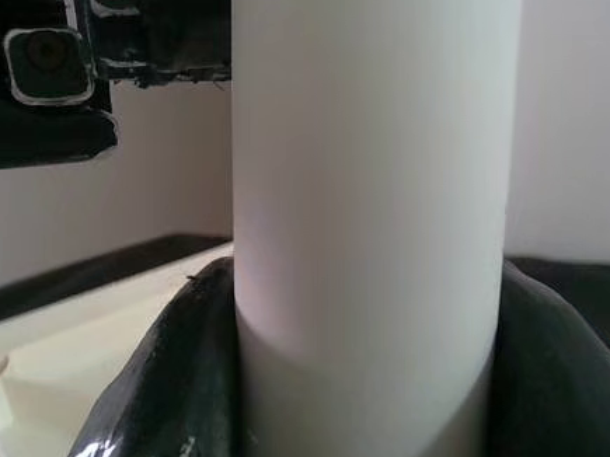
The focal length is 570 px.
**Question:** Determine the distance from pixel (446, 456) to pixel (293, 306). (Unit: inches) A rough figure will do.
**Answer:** About 1 inch.

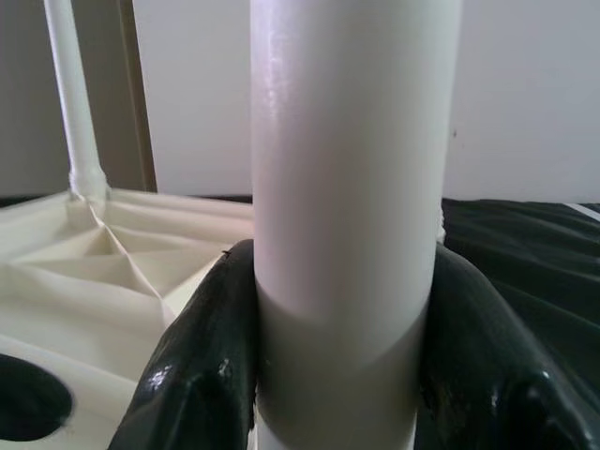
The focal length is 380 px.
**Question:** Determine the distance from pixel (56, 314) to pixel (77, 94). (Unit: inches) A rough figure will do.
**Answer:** About 13 inches.

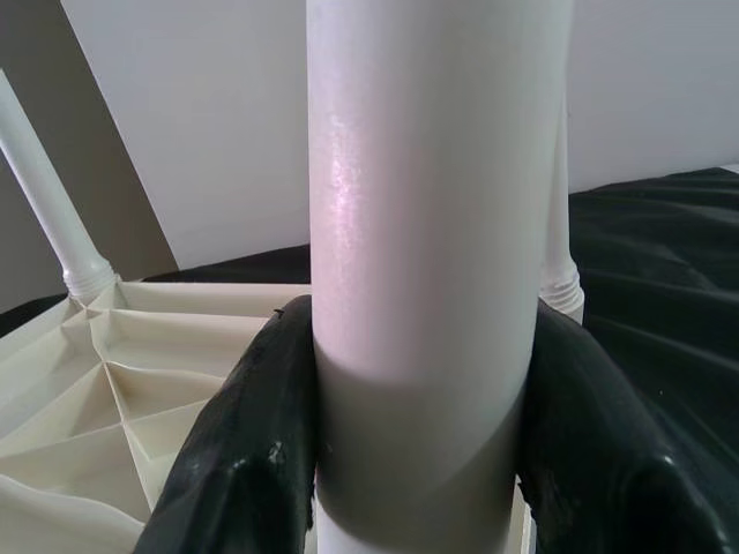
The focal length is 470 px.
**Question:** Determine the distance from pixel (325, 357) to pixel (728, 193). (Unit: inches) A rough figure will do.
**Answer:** About 22 inches.

